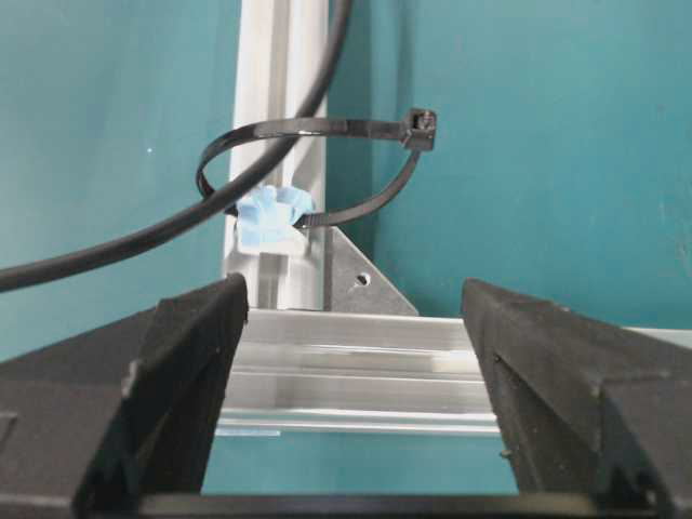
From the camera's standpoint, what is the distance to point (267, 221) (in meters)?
0.203

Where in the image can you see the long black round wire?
(161, 233)

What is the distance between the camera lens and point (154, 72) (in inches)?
10.06

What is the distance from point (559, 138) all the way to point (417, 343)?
4.54 inches

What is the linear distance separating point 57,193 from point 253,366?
0.311ft

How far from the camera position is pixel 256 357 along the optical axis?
0.637 feet

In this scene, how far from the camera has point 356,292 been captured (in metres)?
0.209

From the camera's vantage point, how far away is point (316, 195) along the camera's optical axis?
0.214m

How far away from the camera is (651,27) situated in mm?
297

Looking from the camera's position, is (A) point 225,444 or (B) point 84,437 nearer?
(B) point 84,437

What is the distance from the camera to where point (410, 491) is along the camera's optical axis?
8.17 inches

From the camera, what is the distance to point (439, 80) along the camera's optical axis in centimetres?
27.2

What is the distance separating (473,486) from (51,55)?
0.207 meters

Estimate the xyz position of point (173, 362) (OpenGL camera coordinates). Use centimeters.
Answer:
(-2.3, -1.3, -9.5)

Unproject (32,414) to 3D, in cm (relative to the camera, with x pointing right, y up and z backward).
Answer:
(-3.3, -1.5, -7.5)

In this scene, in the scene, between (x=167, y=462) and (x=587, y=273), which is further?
(x=587, y=273)

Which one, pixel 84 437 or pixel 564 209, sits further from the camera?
pixel 564 209
